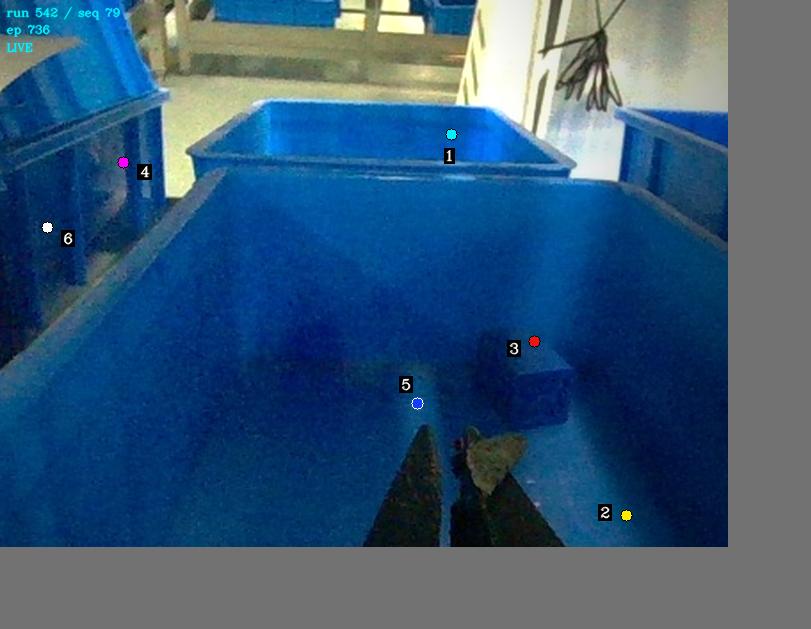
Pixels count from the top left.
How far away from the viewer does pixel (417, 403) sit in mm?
Pixel (417, 403) appears at a camera distance of 527mm.

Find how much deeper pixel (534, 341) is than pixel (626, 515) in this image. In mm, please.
Pixel (534, 341) is more remote from the camera than pixel (626, 515) by 111mm.

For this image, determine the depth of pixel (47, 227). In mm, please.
Seen from the camera, pixel (47, 227) lies at a depth of 637mm.

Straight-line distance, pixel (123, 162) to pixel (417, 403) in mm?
distance from pixel (123, 162) to pixel (417, 403) is roughly 495mm

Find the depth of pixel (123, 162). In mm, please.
The range from the camera to pixel (123, 162) is 839mm.

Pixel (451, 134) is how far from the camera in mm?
The distance from the camera to pixel (451, 134) is 959mm.

